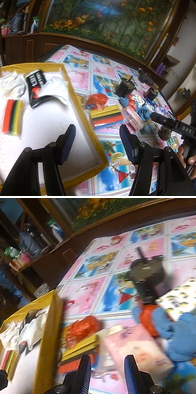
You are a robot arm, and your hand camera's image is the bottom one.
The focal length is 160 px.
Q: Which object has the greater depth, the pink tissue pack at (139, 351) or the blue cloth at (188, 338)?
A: the pink tissue pack
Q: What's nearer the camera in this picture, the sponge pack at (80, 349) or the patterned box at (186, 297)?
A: the patterned box
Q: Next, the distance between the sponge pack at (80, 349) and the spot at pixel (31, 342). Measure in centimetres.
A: 13.4 cm
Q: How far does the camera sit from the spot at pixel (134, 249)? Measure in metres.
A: 0.450 m
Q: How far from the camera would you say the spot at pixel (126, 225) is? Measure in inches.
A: 48.4 in
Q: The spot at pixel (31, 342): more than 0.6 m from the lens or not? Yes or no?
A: no
